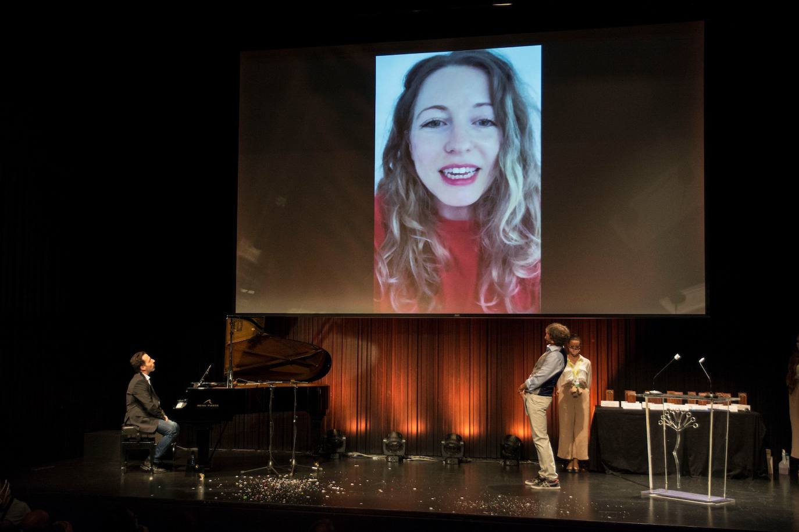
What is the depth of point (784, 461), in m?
7.203
